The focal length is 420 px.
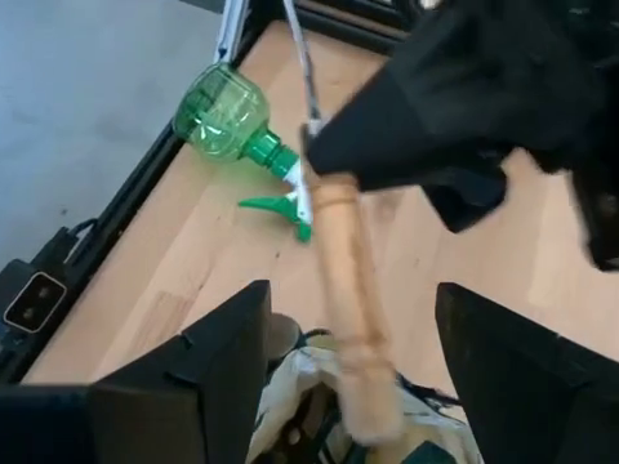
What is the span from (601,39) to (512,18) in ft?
0.081

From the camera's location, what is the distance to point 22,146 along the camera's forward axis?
143.3 centimetres

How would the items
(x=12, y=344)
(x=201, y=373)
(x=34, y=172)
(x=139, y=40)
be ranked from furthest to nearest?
1. (x=139, y=40)
2. (x=34, y=172)
3. (x=12, y=344)
4. (x=201, y=373)

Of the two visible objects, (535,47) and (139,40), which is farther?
(139,40)

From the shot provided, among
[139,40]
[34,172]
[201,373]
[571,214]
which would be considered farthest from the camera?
[139,40]

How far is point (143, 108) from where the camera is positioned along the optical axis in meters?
1.519

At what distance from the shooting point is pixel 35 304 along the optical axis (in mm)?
330

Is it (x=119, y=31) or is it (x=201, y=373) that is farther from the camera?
(x=119, y=31)

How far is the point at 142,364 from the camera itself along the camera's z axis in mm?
65

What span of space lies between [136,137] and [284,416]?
1.398m

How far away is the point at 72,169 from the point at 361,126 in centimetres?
151.5

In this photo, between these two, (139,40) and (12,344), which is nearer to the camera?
(12,344)

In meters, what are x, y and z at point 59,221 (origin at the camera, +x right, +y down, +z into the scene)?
(-0.780, -0.034, 1.323)

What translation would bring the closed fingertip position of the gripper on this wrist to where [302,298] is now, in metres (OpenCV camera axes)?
(-0.019, 0.042, 0.270)

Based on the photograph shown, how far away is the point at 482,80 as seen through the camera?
12.2 cm

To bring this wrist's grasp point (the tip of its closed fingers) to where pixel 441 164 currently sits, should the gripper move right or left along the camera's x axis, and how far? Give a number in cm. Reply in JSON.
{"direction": "right", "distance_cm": 3.1}

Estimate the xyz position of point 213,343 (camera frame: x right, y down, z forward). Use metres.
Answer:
(-0.016, 0.019, 0.071)

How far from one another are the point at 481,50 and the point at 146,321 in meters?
0.337

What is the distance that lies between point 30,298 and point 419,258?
33.0 cm

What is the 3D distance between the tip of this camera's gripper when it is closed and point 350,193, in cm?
3.8

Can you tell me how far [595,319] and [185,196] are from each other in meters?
0.409

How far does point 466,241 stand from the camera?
1.345 feet

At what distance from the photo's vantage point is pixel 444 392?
34.4cm

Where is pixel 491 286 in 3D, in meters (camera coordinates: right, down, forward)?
(0.173, 0.052, 0.391)

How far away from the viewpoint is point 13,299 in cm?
31.2

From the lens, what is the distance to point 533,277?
1.301 ft

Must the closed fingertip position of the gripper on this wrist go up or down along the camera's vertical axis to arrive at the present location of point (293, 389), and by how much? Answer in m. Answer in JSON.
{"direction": "down", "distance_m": 0.074}
